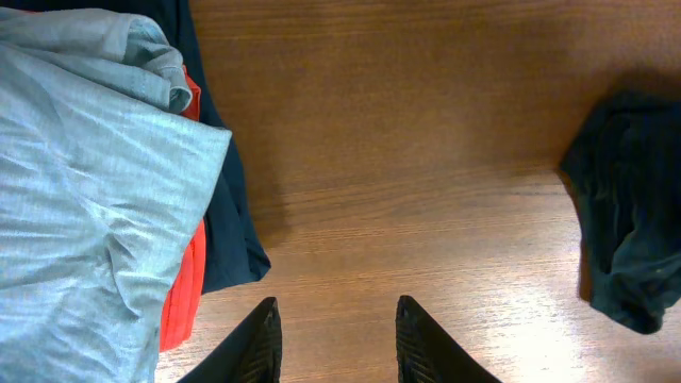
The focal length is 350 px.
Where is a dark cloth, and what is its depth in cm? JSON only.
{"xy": [620, 165], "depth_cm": 32.3}
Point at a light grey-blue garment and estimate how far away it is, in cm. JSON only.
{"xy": [112, 164], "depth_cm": 19.7}
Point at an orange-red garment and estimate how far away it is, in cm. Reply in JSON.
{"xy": [181, 306], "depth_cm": 27.5}
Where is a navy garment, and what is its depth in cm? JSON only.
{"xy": [237, 262], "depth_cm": 29.3}
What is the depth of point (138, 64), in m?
0.22
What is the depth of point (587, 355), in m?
0.37
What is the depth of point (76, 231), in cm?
21.1
